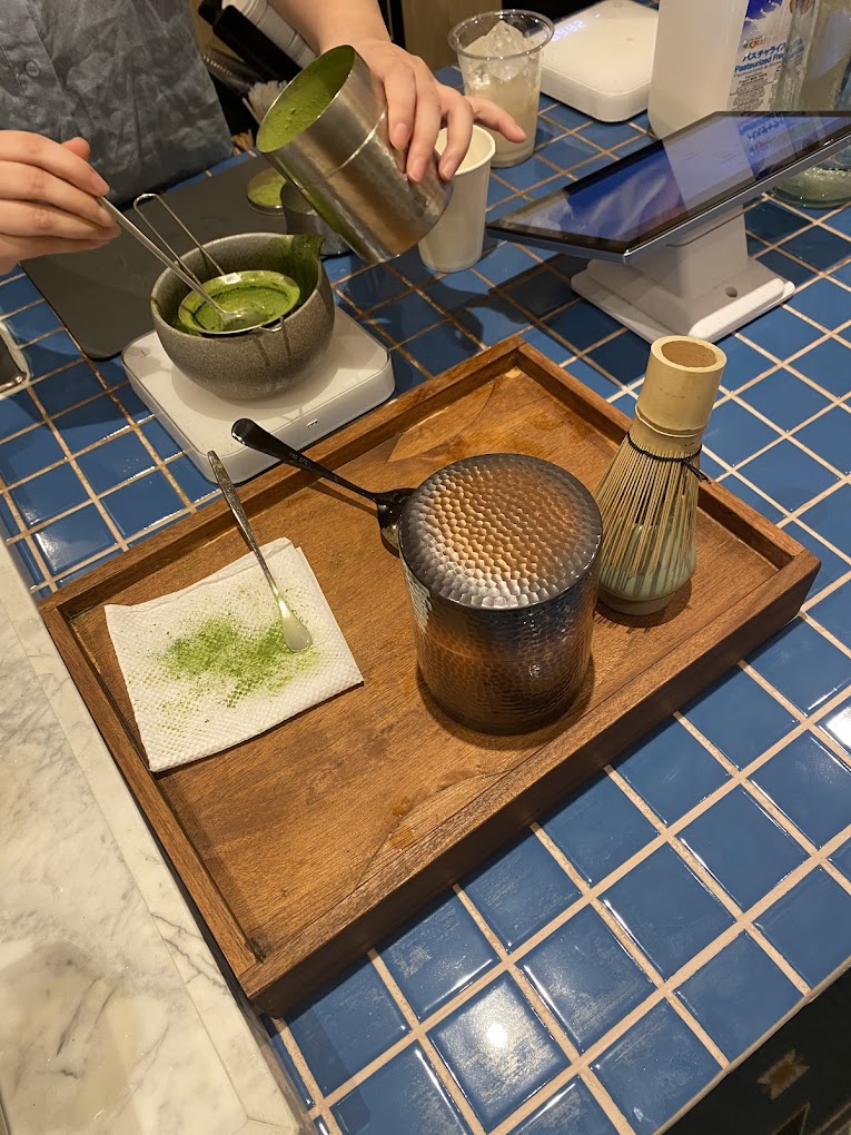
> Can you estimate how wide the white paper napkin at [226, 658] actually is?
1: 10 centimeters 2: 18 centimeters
1
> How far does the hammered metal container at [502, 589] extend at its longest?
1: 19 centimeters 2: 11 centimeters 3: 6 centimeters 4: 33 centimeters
2
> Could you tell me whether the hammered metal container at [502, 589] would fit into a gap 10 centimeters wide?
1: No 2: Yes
2
